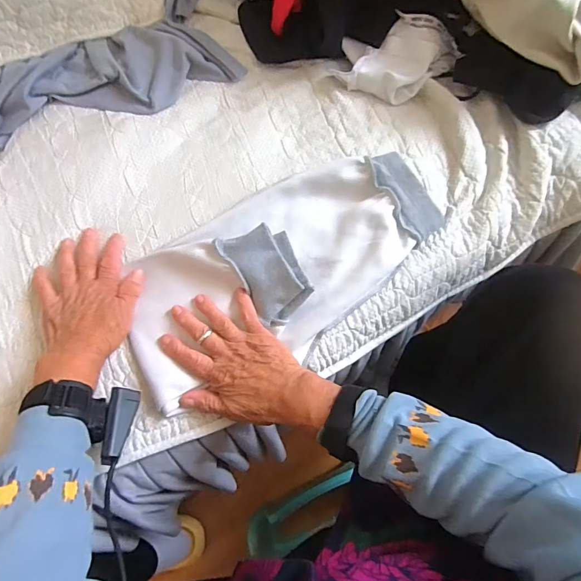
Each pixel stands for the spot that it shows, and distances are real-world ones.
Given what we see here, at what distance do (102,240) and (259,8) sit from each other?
0.397 metres

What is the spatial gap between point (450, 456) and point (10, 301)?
496 millimetres

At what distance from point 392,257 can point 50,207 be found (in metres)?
0.417

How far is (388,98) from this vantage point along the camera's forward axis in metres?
0.543

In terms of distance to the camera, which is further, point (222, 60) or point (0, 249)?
point (222, 60)

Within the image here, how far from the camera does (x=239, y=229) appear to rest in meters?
0.486

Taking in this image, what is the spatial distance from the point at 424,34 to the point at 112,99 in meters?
0.420

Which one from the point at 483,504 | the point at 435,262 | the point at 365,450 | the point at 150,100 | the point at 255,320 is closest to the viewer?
the point at 483,504

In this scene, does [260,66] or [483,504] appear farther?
[260,66]

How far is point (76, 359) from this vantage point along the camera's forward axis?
38.8cm

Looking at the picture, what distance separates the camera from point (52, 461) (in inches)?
12.34

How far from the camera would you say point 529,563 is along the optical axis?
0.790ft

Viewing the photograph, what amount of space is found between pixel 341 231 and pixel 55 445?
1.143 ft

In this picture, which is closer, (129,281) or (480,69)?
(129,281)

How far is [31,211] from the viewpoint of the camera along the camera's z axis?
0.485m

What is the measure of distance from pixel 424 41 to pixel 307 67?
0.158 meters

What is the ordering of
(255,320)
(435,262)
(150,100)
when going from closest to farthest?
(255,320) < (435,262) < (150,100)

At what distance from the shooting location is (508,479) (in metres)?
0.280

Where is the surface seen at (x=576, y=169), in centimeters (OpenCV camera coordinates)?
(35.7, -15.1, 49.5)

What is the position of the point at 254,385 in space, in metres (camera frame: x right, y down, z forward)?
(-0.036, 0.098, 0.403)

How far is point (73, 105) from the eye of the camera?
533 mm

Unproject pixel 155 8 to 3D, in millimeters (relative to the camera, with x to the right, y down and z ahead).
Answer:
(-192, -402, 572)

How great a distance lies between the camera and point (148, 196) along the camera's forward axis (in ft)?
1.686
